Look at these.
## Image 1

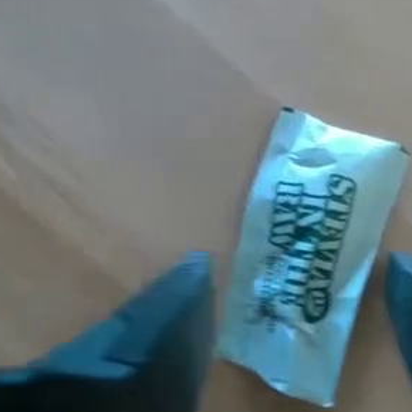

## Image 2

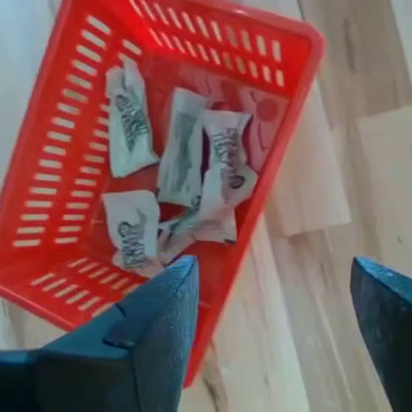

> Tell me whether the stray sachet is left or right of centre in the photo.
Left
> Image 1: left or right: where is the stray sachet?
Right
